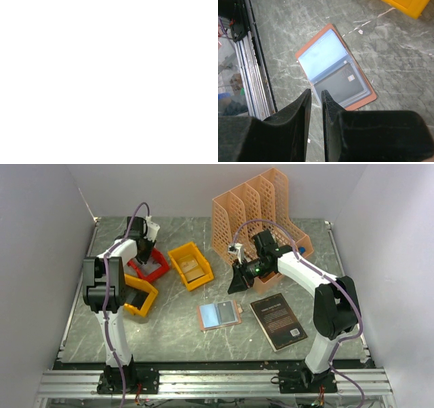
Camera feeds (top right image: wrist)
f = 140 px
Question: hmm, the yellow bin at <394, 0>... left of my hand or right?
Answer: Right

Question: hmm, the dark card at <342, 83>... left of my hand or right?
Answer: Right

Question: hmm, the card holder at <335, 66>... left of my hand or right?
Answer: Right

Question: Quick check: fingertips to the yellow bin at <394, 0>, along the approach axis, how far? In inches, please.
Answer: 4.2 inches

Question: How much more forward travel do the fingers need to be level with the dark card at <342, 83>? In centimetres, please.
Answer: 6.3 centimetres

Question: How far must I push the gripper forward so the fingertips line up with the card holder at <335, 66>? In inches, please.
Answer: 3.6 inches

